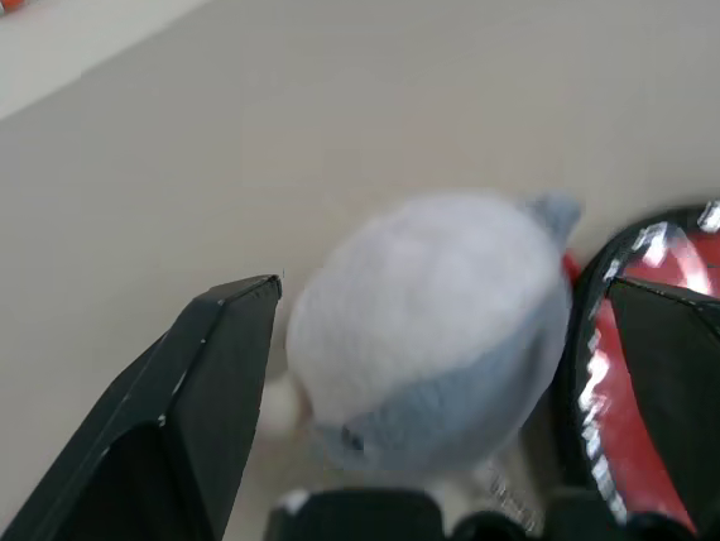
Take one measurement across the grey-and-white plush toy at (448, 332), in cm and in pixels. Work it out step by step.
Physical size ≈ 7.1 cm
Edges: (290, 317), (563, 343)
Size in the image = √((563 - 290)² + (343 - 317)²) = 274 px
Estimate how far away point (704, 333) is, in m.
0.074
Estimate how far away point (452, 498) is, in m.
0.149
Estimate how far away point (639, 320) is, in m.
0.094
